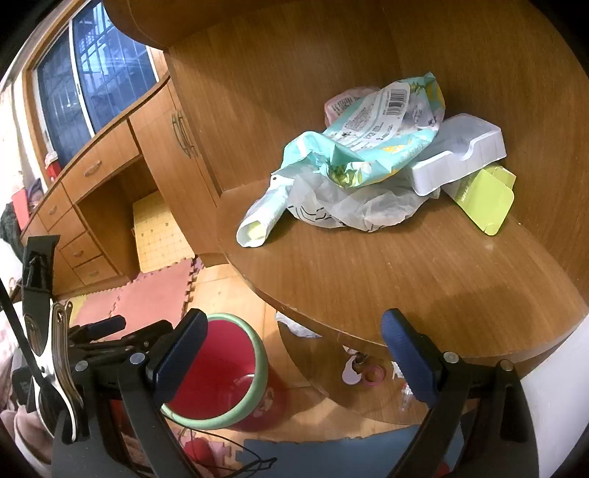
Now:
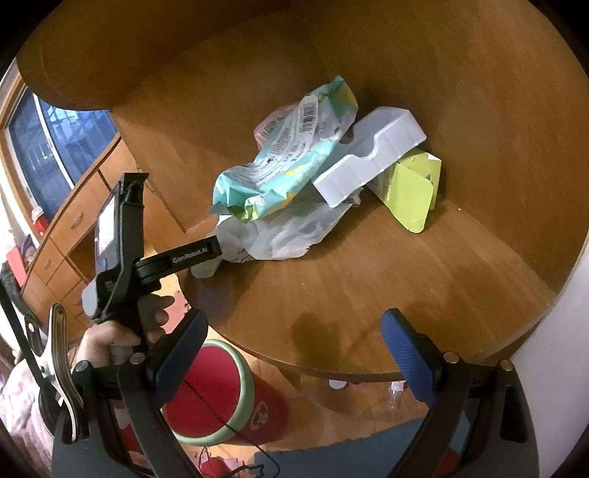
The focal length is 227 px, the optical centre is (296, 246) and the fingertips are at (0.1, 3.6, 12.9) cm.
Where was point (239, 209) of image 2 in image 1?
[340, 170]
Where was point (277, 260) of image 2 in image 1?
[359, 231]
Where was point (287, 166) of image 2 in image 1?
[375, 143]
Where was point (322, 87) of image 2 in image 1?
[416, 78]
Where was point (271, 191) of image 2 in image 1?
[375, 161]
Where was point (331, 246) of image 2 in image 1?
[410, 230]
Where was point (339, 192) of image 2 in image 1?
[431, 182]
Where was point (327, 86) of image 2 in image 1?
[423, 79]
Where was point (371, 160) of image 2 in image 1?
[464, 161]
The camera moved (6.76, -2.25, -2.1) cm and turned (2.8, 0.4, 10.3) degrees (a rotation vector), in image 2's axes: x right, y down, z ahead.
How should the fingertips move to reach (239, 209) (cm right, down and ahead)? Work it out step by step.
In image 1: (340, 170)
Lens distortion: small
With the camera's turn undone = (340, 170) rotated by (-2.8, -0.4, -10.3) degrees = (325, 176)
Parallax in x = 325 - 239 = 86 px
Pixels from centre = 325 - 296 = 29 px
Depth = (focal length * move right - pixels from centre * move ahead) / parallax = (227 * 6.76 - 29 * (-2.1)) / 86 = (1534.52 - (-60.9)) / 86 = 1595.42 / 86 = 18.6 cm
Right of the camera: about -4.8 cm
Down from the camera: about -3.2 cm
Offset = (right, down, depth) - fingertips = (-4.8, -3.2, 18.6) - (0.1, 3.6, 12.9) = (-4.9, -6.8, 5.7) cm
Would closing now pinch that exact spot? no
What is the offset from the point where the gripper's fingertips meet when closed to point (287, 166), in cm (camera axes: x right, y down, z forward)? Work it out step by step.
In image 1: (375, 143)
Lens distortion: too large to triangulate
Estimated depth: about 22.6 cm
Right of the camera: about -0.9 cm
Down from the camera: about -8.3 cm
Offset = (right, down, depth) - fingertips = (-0.9, -8.3, 22.6) - (0.1, 3.6, 12.9) = (-1.0, -11.9, 9.7) cm
Would closing now pinch that exact spot? no
